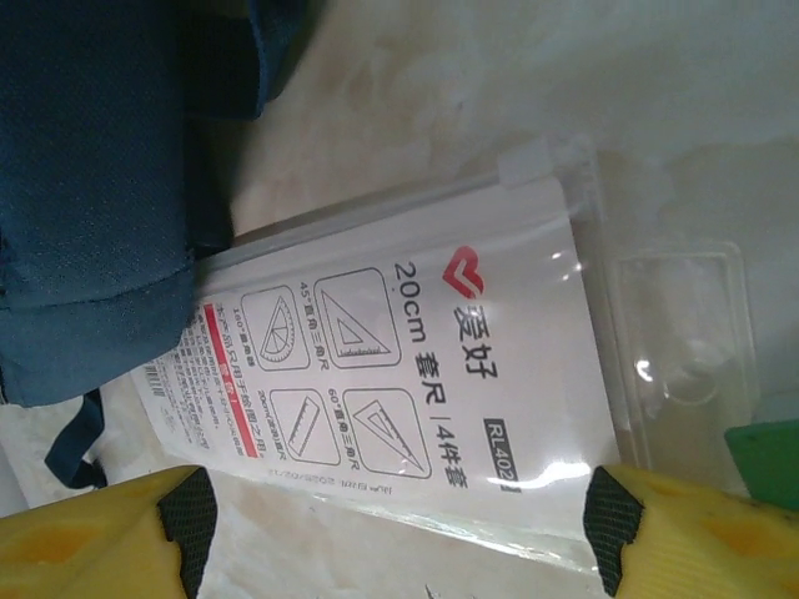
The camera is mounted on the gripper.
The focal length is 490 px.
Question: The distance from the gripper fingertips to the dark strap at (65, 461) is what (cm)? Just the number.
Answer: 30.9

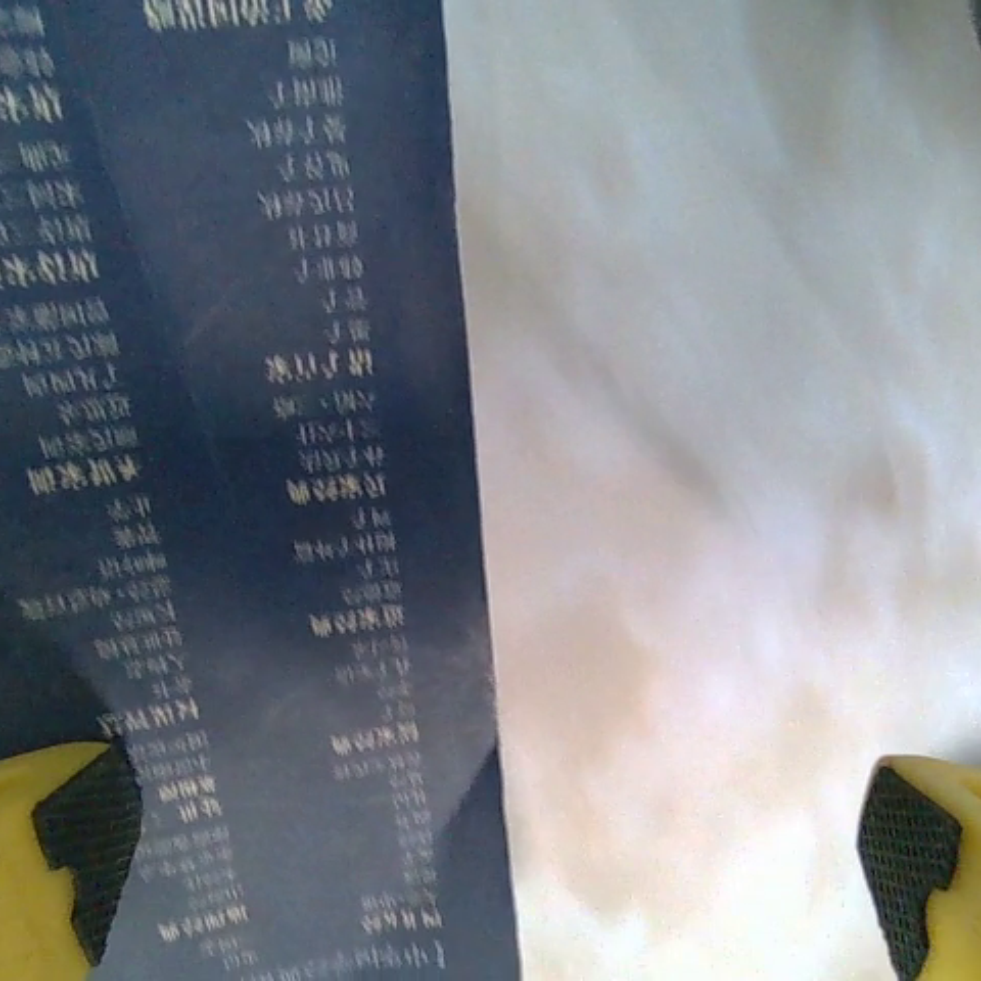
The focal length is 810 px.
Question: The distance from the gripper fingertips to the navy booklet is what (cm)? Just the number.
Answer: 5.5

